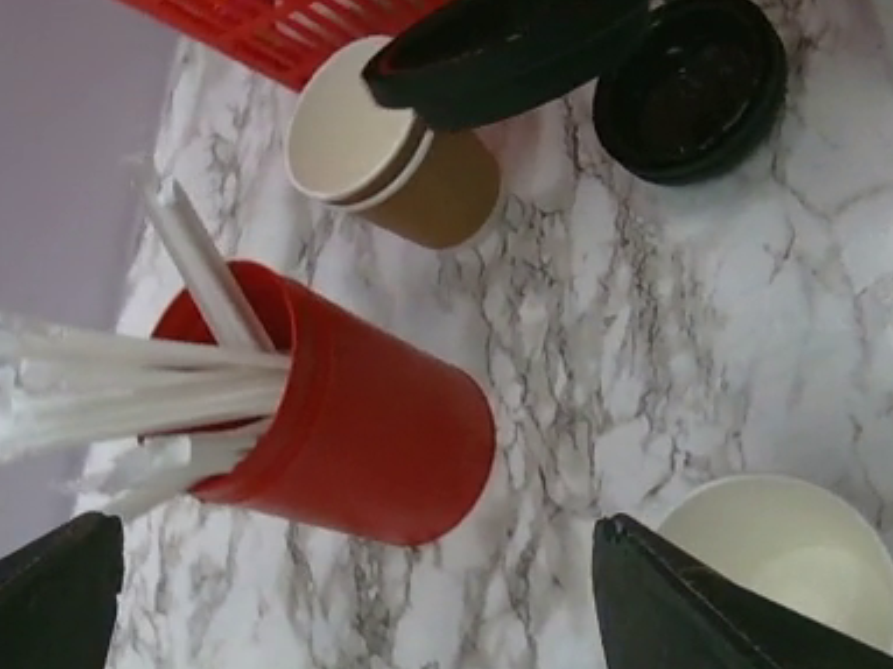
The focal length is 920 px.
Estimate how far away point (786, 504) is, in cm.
32.2
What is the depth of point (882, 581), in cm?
32.9
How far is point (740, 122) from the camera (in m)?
0.406
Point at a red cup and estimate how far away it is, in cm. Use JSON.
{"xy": [378, 444], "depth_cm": 41.4}
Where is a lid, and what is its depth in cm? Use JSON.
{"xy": [544, 24], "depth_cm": 22.5}
